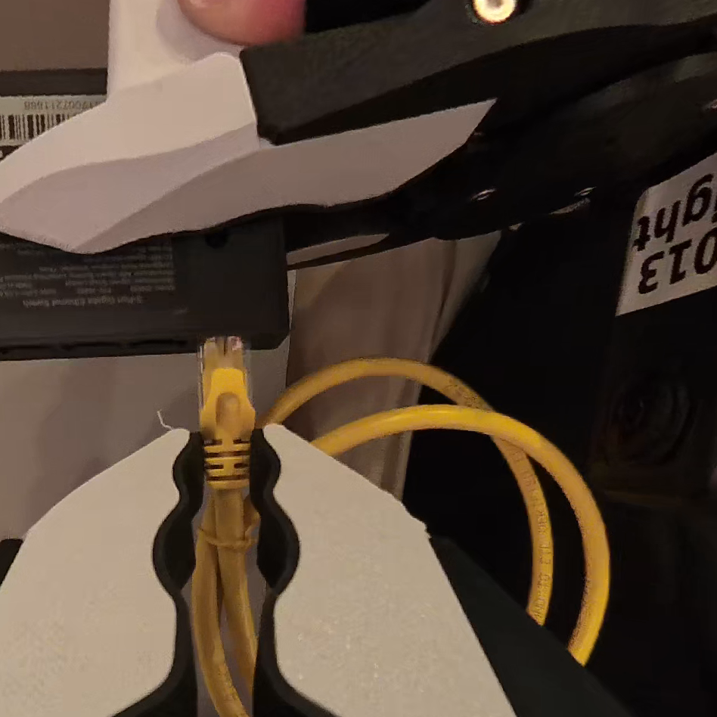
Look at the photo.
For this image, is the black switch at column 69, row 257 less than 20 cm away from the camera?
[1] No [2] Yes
2
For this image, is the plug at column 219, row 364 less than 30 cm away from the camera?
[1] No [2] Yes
2
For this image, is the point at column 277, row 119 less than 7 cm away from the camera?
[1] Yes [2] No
2
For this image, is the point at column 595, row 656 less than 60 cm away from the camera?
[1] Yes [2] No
1
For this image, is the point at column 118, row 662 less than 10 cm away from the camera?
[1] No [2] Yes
2
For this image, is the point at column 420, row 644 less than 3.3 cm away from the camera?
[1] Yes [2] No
2
